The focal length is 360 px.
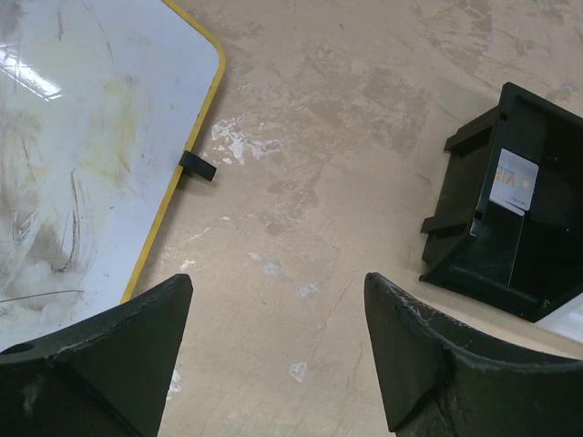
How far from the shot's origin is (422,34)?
0.382 meters

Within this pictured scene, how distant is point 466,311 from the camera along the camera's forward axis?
13.63 inches

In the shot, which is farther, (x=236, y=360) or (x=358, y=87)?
(x=358, y=87)

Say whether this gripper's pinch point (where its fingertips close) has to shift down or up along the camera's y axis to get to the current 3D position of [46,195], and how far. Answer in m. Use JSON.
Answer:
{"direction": "up", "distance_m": 0.042}

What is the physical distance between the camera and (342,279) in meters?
0.327

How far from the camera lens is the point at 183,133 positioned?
0.288 meters

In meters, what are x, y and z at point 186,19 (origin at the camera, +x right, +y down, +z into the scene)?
(-0.089, -0.163, 0.284)

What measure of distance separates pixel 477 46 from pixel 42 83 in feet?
1.370

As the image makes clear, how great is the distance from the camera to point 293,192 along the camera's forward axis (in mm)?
330

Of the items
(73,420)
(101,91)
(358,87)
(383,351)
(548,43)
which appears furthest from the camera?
(548,43)

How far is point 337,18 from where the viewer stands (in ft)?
1.195

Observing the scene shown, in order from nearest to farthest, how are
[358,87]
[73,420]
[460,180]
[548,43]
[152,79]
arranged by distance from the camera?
[73,420] < [152,79] < [460,180] < [358,87] < [548,43]

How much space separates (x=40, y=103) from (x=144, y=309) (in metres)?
0.197

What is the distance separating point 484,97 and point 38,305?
1.470 feet

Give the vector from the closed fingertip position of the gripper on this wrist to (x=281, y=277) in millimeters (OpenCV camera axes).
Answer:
(-4, 25, 169)

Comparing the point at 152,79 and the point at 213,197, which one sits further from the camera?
the point at 213,197

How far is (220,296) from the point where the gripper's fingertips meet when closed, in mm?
171

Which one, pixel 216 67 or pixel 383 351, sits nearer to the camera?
pixel 383 351

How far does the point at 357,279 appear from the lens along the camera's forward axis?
33.0 centimetres

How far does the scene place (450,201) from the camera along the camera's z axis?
329mm

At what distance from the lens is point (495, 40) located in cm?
39.9

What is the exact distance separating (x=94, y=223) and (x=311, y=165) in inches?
7.40

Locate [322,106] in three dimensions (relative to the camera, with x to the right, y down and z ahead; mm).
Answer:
(26, -113, 348)

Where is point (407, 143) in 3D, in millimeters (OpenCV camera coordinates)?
(113, -80, 360)

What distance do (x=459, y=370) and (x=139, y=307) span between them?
84 millimetres

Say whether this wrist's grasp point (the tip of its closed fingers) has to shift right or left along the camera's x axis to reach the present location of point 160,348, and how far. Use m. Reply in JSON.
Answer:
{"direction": "left", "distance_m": 0.035}

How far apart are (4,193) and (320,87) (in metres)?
0.269
